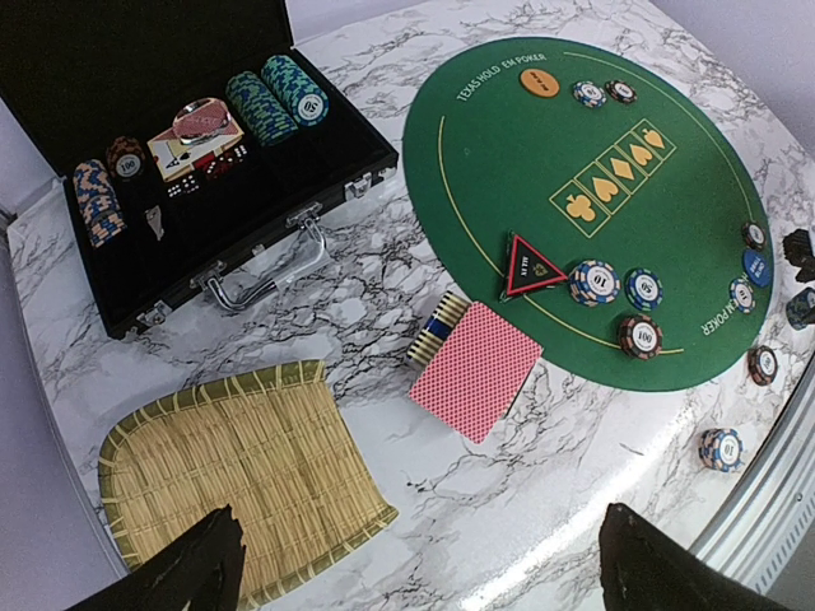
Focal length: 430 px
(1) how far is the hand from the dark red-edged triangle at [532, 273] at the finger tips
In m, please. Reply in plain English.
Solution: 0.300 meters, roughly.
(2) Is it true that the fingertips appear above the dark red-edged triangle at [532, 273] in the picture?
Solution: No.
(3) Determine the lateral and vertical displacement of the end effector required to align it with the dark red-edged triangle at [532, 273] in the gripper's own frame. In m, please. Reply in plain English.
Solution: Move the gripper 0.100 meters right and 0.031 meters down.
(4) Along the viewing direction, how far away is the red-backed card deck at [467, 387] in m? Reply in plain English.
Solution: Approximately 0.302 meters.
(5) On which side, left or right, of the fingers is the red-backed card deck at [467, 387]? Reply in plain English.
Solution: Right, no doubt.
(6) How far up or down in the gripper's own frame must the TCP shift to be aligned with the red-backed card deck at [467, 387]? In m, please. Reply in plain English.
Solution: For the arm to point straight at the red-backed card deck at [467, 387], its up/down shift in the end effector's frame is 0.087 meters down.
